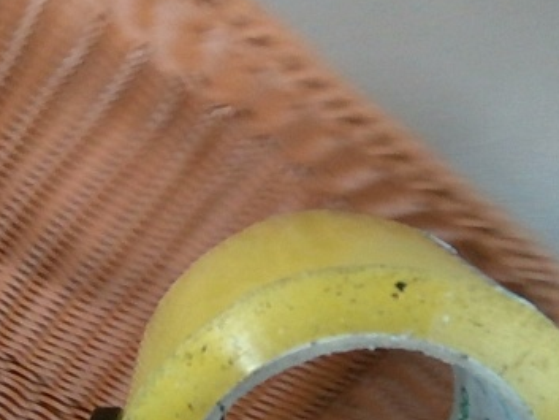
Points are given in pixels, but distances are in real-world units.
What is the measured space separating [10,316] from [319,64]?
202mm

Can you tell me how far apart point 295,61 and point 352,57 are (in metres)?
0.07

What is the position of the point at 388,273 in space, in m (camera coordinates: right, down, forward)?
(0.019, 0.011, 0.113)

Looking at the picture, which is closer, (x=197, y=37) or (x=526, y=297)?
(x=197, y=37)

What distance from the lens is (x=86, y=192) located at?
0.955 feet

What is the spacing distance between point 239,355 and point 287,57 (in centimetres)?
14.1

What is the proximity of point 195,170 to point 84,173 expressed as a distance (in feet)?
0.18

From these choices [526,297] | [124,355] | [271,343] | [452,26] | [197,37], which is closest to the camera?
[271,343]

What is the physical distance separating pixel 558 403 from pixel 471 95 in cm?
19.9

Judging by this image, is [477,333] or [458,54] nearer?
[477,333]

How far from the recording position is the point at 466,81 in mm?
294

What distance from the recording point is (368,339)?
11.6 cm

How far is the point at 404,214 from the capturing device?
0.27 meters

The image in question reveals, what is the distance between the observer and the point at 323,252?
4.83 inches

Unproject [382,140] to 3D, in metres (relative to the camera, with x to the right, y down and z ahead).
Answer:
(0.038, -0.026, 0.240)

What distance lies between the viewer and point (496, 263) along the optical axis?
0.26 m

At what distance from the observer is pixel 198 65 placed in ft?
0.87

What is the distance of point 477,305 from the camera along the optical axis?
0.12 meters

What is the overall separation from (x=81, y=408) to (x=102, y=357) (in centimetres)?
3.3

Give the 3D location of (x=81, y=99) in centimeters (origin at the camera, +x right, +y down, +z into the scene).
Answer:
(-9.3, -5.2, 28.0)

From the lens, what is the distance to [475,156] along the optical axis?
303 millimetres

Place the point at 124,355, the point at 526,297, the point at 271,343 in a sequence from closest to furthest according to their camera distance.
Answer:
the point at 271,343, the point at 526,297, the point at 124,355

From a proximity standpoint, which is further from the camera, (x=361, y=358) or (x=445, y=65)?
(x=361, y=358)
